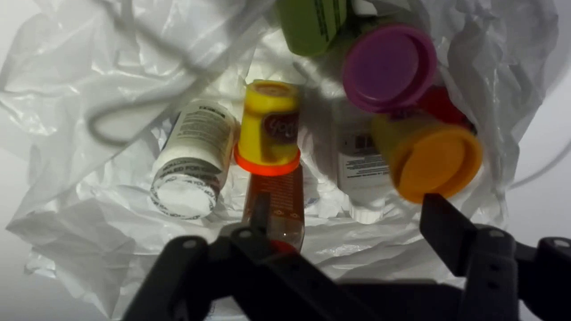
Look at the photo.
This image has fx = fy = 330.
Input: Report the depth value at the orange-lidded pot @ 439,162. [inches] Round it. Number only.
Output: 7
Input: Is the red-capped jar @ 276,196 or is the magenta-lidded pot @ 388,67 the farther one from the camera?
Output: red-capped jar
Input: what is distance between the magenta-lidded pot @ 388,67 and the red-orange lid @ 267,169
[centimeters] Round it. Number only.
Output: 10
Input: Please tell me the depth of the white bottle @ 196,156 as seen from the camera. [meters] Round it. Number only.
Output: 0.20
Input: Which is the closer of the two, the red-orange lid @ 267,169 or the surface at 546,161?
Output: red-orange lid @ 267,169
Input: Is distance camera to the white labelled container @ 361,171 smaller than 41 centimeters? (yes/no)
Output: yes
